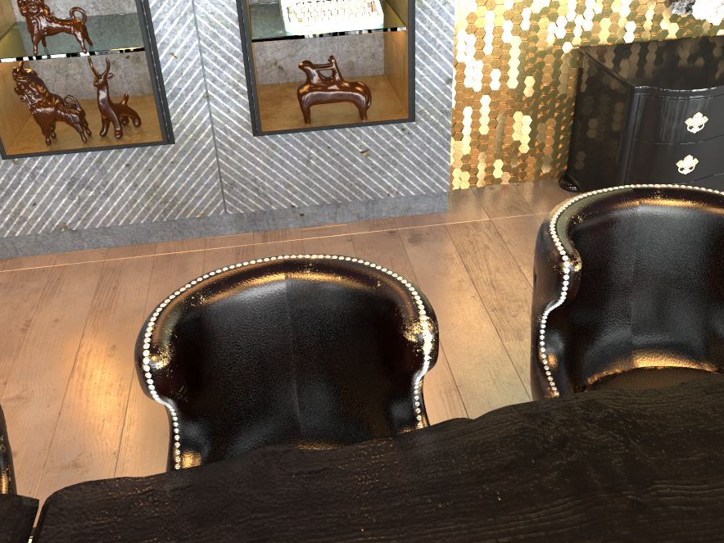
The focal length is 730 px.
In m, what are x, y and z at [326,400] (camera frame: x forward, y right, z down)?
(1.39, -0.07, 0.25)

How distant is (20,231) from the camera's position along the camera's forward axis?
134 inches

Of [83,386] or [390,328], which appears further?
[83,386]

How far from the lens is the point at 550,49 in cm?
357

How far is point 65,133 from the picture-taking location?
3315 mm

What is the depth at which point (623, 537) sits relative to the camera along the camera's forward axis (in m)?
1.02

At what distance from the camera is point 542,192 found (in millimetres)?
3845

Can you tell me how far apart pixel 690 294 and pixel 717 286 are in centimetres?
6

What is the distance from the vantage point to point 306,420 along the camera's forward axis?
4.60 ft

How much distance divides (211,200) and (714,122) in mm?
2279

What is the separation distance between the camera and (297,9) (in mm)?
3126

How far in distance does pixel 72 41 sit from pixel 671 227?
2.64m

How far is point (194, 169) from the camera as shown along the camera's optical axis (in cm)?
336

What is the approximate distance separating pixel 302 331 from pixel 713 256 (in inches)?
33.6

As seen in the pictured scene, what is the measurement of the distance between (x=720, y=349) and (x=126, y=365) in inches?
82.3

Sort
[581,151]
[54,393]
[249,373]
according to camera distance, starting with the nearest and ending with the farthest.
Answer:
[249,373] < [54,393] < [581,151]

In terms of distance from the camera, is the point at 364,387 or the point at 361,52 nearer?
the point at 364,387

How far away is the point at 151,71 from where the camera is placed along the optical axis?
3030mm

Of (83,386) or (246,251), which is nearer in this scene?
(83,386)

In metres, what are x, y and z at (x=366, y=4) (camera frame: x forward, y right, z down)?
(3.17, 0.02, -1.17)

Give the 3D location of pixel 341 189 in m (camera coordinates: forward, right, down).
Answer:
(3.53, -0.10, -0.40)

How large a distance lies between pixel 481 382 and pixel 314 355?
4.60 feet

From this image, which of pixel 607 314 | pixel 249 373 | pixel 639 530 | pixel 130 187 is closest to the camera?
pixel 639 530
